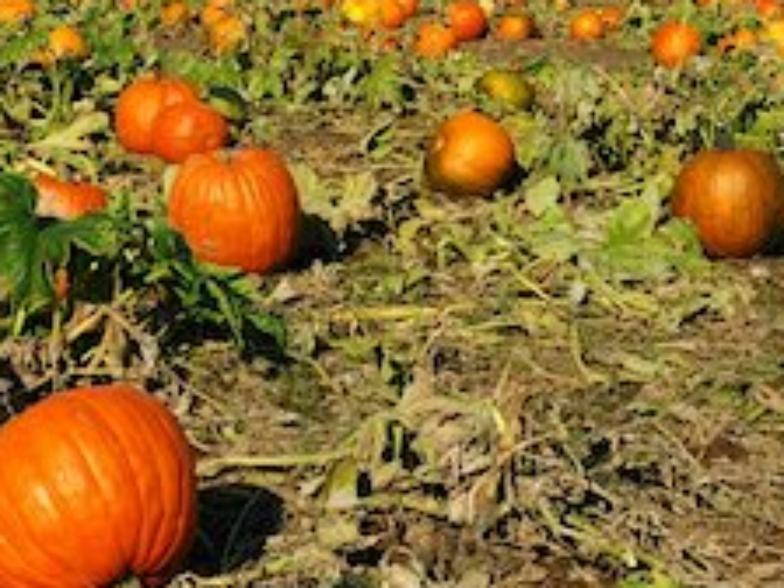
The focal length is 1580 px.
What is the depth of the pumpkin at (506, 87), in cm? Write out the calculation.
Opposite edges: (478, 79), (534, 99)
True span ≈ 32.7 cm
Span in the image = sqrt((534 - 478)^2 + (99 - 79)^2) = 59 px
Depth = focal length * true span / span in the image = 1580 * 32.7 / 59 = 875.7 cm
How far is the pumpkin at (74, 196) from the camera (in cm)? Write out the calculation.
Opposite edges: (33, 186), (107, 201)
True span ≈ 27.4 cm
Span in the image = sqrt((107 - 33)^2 + (201 - 186)^2) = 76 px
Depth = focal length * true span / span in the image = 1580 * 27.4 / 76 = 569.6 cm
